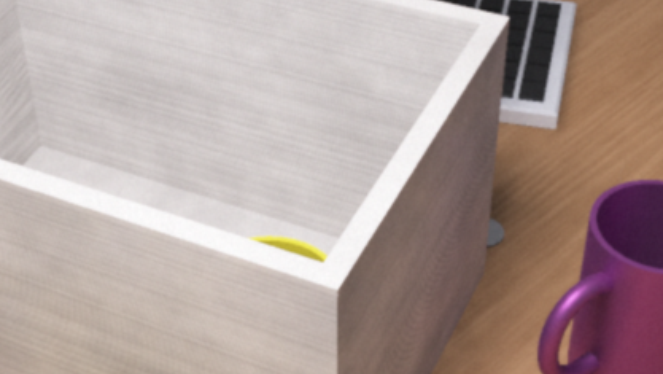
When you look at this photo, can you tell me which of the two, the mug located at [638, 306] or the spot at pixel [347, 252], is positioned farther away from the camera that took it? mug located at [638, 306]
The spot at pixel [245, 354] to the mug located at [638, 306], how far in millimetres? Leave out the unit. 194
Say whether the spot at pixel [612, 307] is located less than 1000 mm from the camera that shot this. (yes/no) Yes.
